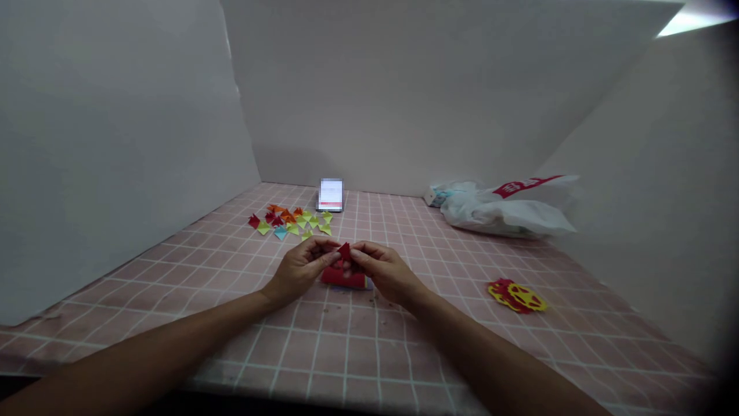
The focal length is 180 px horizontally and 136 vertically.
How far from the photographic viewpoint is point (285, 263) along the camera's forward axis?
9.13 inches

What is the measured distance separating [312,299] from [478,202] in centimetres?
53.1

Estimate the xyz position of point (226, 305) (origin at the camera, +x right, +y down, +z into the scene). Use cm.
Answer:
(-17.9, 16.1, 19.7)

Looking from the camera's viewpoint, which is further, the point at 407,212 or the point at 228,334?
the point at 407,212

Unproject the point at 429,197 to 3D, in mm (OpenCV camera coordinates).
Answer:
(201, -49, 662)

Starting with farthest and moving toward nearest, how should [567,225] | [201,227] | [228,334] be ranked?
[567,225]
[201,227]
[228,334]

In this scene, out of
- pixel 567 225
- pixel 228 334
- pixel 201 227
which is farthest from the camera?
pixel 567 225

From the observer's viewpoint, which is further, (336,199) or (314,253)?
(336,199)

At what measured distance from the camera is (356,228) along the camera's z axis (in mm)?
480

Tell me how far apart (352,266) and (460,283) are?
233 millimetres

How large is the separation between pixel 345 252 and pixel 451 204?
450 mm

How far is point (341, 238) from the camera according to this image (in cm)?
43.4

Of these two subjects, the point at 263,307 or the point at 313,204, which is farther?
the point at 313,204

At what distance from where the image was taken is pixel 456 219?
0.541 m

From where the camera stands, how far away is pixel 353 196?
65.7 centimetres

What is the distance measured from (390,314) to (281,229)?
12.54 inches

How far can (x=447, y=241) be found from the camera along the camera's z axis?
0.497 meters

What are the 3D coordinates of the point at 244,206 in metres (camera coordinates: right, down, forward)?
(-0.365, -0.004, 0.478)

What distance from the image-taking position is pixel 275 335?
22.3 cm

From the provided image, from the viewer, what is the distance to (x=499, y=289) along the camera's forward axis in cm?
38.0

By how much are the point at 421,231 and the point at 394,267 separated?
28.3cm

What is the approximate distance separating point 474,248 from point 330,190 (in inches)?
17.56

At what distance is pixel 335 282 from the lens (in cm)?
30.2
